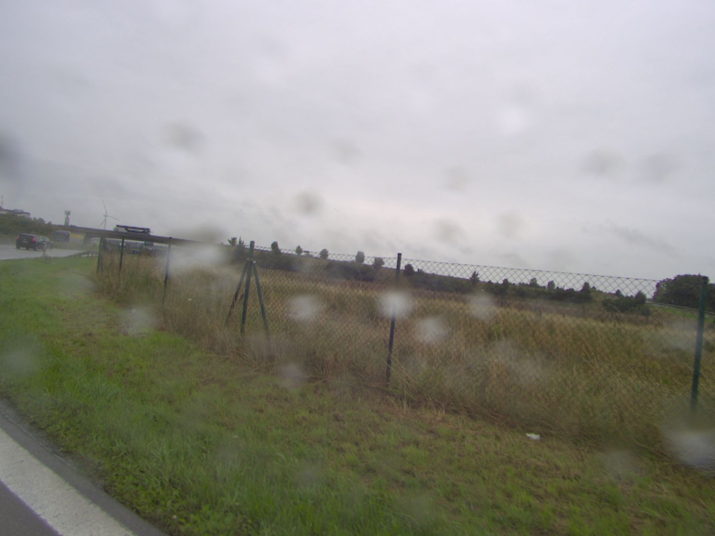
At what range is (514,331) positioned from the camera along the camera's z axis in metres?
28.8

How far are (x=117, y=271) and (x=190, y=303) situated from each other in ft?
18.3

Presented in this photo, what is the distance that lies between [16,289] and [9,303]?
12.7 ft

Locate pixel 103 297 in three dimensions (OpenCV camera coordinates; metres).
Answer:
(-7.09, 0.80, 12.72)

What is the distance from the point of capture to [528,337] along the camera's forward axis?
28.2m

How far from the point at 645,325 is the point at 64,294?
37.7 m

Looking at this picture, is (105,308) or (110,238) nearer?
(105,308)

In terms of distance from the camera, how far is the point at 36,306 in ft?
32.3

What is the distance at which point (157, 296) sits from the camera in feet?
31.9

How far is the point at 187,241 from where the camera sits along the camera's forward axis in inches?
344

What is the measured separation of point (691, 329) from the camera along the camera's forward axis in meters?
35.3

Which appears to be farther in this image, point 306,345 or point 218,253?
point 218,253

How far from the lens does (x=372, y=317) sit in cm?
3014

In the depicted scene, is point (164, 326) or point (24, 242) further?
point (24, 242)

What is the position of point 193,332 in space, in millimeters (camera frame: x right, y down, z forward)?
(-2940, 1120, 8065)

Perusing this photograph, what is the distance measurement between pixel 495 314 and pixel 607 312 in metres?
16.3

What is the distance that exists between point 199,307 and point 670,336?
32.4 meters

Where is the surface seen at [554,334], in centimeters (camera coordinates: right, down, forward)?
(1311, 427, 2859)

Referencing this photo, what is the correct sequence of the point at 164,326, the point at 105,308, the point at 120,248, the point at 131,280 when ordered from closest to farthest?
1. the point at 164,326
2. the point at 105,308
3. the point at 131,280
4. the point at 120,248

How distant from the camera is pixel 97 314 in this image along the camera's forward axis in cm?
973

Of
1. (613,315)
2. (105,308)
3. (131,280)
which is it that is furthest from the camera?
(613,315)

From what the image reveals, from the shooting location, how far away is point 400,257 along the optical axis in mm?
5442

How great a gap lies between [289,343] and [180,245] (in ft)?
12.4
